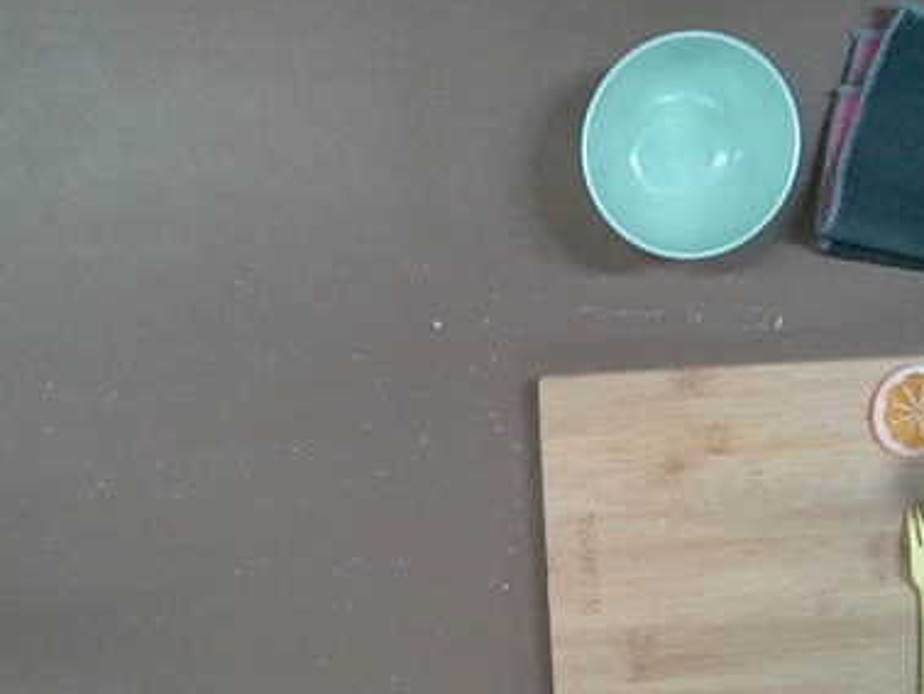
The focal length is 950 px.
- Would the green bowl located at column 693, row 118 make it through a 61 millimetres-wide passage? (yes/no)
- no
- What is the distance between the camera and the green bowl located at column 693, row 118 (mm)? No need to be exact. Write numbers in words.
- five hundred forty-four millimetres
